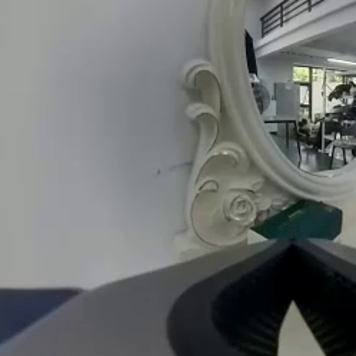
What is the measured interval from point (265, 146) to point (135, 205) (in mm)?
244

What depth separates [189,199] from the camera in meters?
0.378

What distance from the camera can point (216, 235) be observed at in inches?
15.66

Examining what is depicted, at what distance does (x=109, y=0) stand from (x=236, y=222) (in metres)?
0.411

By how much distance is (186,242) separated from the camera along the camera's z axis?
42.0 centimetres

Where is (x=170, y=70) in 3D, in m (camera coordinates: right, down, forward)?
(-0.021, -0.162, 0.328)

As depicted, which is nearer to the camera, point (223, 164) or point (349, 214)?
point (223, 164)

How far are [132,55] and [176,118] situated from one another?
0.118 meters

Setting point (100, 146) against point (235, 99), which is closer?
point (235, 99)

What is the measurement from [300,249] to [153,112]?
1.018ft

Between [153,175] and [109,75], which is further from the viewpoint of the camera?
[153,175]

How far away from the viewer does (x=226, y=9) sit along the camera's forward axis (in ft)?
0.868

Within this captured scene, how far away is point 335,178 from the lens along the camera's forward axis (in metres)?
0.388

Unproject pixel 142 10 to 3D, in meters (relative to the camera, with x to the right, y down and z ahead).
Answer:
(-0.078, -0.243, 0.295)

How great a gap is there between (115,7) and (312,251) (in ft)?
1.281

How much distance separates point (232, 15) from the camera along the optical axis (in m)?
0.267

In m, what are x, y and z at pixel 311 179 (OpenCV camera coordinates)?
(0.246, 0.011, 0.361)

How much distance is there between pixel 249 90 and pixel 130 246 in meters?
0.350

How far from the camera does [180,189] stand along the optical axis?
39.8cm

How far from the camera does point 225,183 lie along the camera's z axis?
36.8cm

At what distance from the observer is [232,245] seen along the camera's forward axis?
0.409m
